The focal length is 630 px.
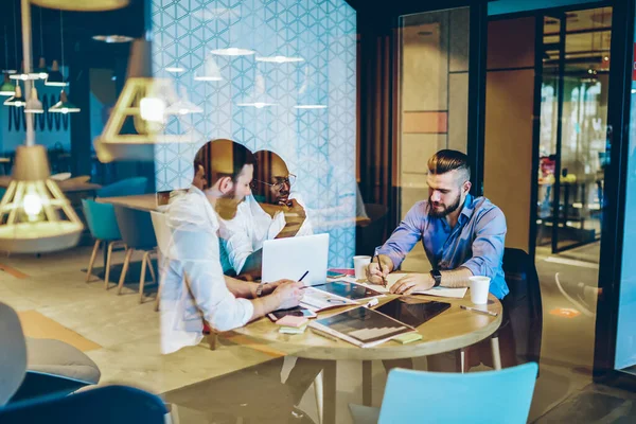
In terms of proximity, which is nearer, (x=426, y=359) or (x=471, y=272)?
(x=471, y=272)

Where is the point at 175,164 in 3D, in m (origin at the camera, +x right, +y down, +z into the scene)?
(-0.94, -0.31, 4.14)

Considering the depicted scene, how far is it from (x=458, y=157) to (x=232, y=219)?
4.46 feet

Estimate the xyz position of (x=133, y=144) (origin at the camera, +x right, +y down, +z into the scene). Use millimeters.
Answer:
(-1809, -658, 6164)

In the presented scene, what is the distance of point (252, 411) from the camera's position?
7.36ft

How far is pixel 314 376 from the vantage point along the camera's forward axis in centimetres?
263

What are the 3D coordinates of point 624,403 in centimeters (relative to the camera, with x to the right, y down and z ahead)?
(164, 102, 336)

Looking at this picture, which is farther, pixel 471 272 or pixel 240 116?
pixel 240 116

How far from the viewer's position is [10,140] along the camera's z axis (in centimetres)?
550

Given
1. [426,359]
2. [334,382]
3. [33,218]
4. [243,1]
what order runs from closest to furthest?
1. [334,382]
2. [426,359]
3. [243,1]
4. [33,218]

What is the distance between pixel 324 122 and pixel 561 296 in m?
2.38

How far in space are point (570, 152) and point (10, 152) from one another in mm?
6131

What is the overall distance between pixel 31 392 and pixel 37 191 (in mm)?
3415

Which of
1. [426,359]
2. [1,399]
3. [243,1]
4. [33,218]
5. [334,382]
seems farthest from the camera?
[33,218]

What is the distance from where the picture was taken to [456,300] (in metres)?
2.47

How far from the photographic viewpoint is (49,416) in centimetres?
116

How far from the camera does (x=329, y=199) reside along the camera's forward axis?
5.14 metres

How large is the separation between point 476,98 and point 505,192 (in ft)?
8.53

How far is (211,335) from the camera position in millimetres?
2391

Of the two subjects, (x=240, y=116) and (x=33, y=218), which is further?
(x=33, y=218)

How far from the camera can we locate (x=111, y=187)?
18.7ft

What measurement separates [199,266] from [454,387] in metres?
1.04

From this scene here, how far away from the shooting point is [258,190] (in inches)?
172
